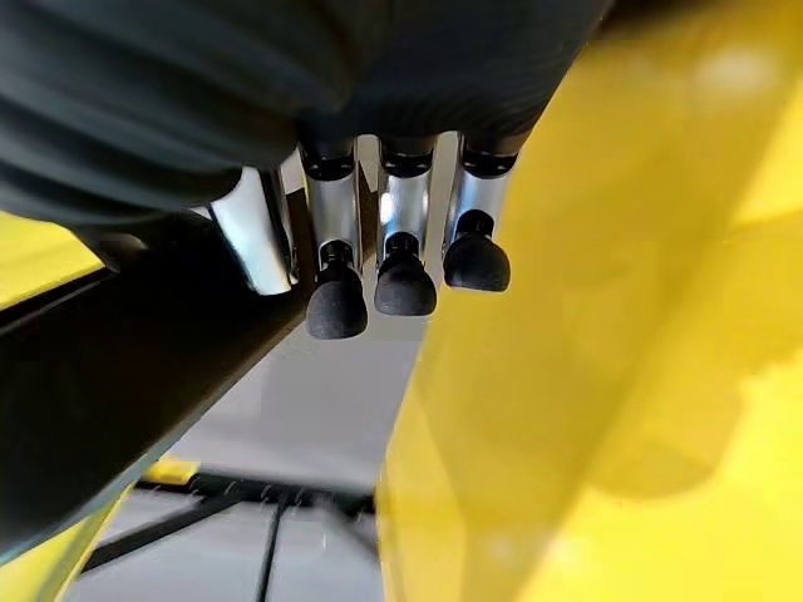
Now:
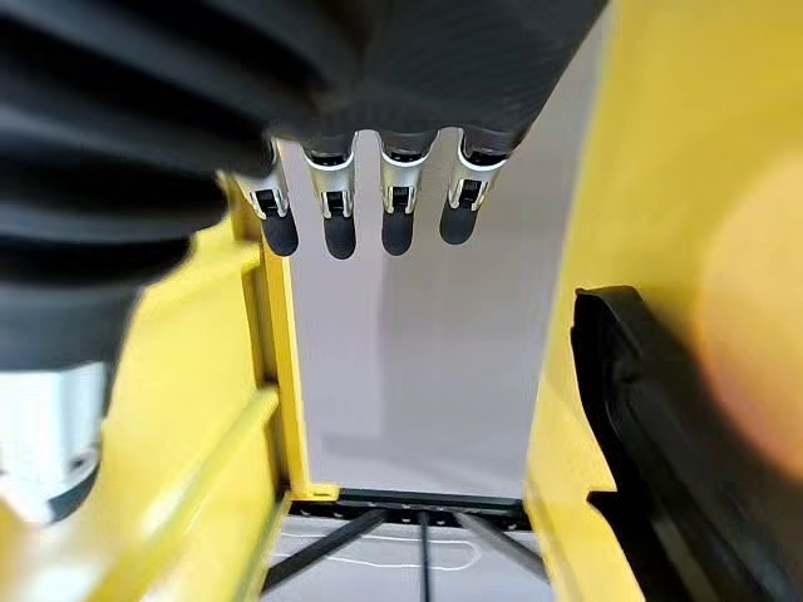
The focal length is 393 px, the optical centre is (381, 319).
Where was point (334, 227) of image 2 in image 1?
moved
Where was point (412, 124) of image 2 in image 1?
on the gripper
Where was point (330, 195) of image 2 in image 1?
moved
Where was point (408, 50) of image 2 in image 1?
on the gripper
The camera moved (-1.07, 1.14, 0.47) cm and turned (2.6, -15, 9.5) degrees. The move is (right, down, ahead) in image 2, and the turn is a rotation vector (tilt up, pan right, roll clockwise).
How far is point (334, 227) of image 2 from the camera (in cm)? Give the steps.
Same point in image 1: it moved, so can't triangulate
Depth ~ 18.6 cm
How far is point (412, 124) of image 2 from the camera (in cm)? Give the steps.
Same point in image 1: it moves with the camera, so can't triangulate
Depth ~ 8.2 cm
